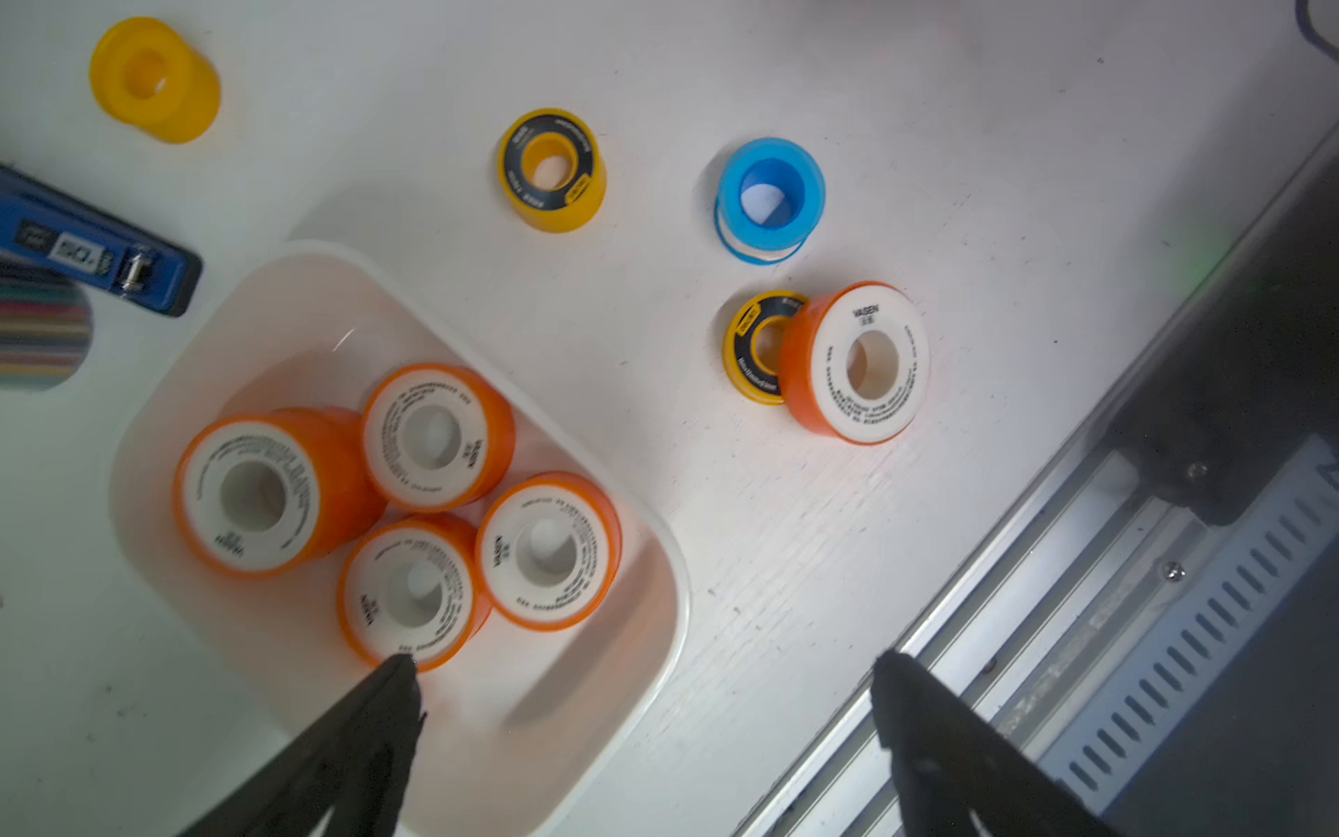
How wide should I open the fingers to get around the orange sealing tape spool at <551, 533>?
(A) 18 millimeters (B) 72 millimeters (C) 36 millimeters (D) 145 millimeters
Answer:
B
